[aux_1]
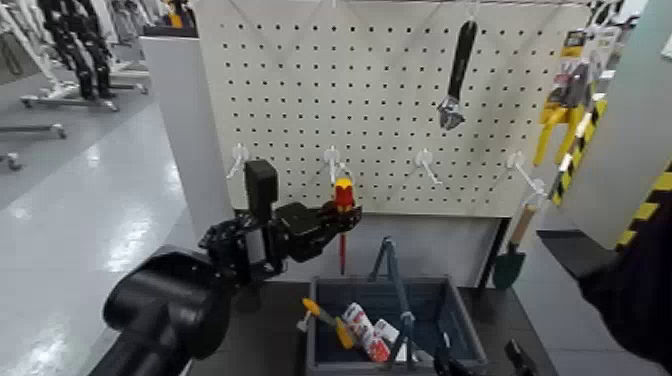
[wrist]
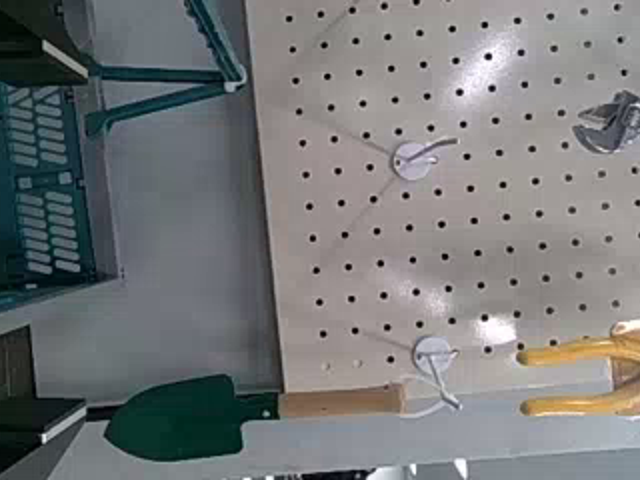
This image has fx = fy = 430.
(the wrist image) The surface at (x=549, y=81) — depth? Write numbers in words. three hundred ninety-four millimetres
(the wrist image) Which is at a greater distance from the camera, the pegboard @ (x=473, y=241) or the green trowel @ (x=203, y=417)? the pegboard
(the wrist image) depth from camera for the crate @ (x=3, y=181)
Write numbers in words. three hundred eighteen millimetres
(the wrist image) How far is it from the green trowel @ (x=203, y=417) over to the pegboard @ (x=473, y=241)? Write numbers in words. two hundred sixty-nine millimetres
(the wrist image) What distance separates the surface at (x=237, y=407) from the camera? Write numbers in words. three hundred five millimetres
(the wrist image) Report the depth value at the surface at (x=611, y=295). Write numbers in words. three hundred ninety-four millimetres
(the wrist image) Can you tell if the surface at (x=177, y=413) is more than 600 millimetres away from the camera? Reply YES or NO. NO
